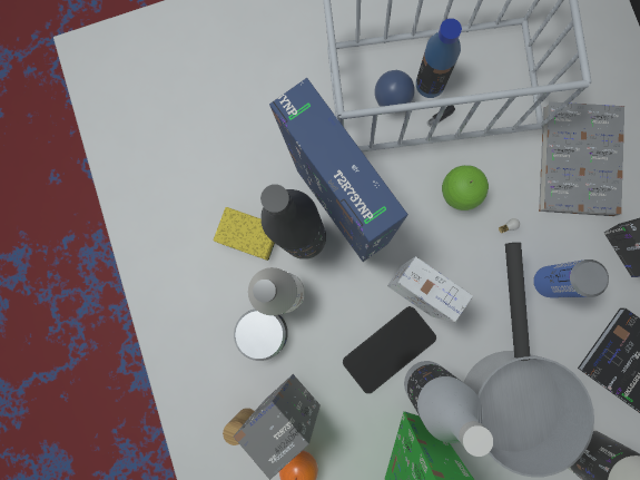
The sponge at pixel (244, 234) has a depth from the camera of 75.5 cm.
From the lens, the box at pixel (337, 170) is about 50.5 cm away.
The camera is separated from the bottle at pixel (292, 222) by 54.2 cm.
